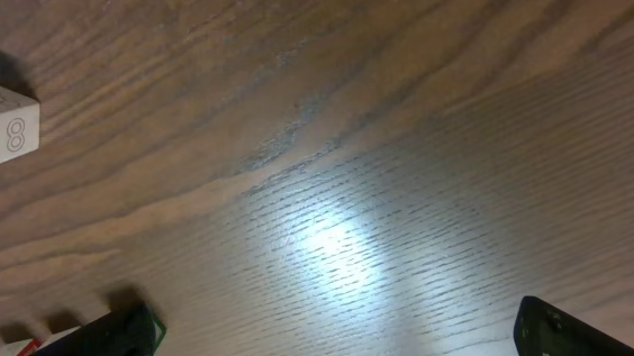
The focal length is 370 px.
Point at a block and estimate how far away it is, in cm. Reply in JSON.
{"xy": [5, 111], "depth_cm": 18.1}
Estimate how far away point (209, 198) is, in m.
0.22
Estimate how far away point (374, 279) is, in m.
0.23
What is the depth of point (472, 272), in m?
0.23
